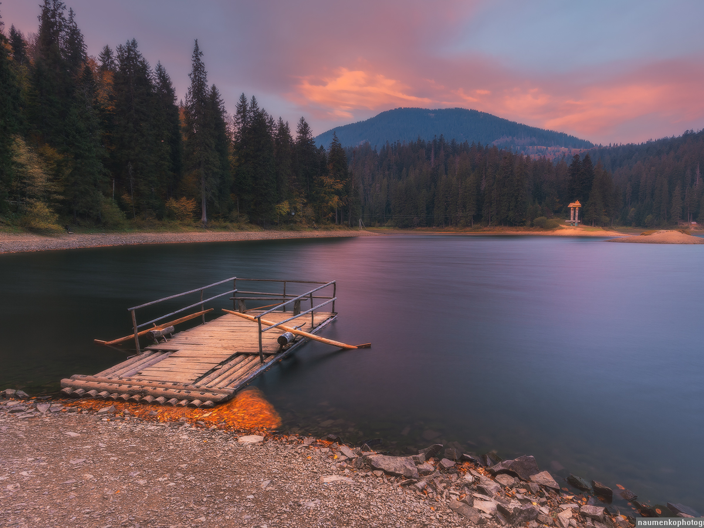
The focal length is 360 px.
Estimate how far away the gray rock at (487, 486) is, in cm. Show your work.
Opposite edges: (480, 479), (500, 489)
Real span ≈ 30.6 cm
Span in the image = sqrt((500 - 480)^2 + (489 - 479)^2) = 22 px
Distance = focal length * real span / span in the image = 360 * 30.6 / 22 = 500.7 cm
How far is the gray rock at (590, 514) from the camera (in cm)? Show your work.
Opposite edges: (579, 511), (603, 514)
Real span ≈ 30.4 cm
Span in the image = sqrt((603 - 579)^2 + (514 - 511)^2) = 24 px
Distance = focal length * real span / span in the image = 360 * 30.4 / 24 = 456.0 cm
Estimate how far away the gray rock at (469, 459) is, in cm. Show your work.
Opposite edges: (459, 456), (481, 461)
Real span ≈ 34.2 cm
Span in the image = sqrt((481 - 459)^2 + (461 - 456)^2) = 23 px
Distance = focal length * real span / span in the image = 360 * 34.2 / 23 = 535.3 cm
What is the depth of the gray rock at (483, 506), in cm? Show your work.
Opposite edges: (472, 504), (497, 508)
Real span ≈ 30.4 cm
Span in the image = sqrt((497 - 472)^2 + (508 - 504)^2) = 25 px
Distance = focal length * real span / span in the image = 360 * 30.4 / 25 = 437.8 cm
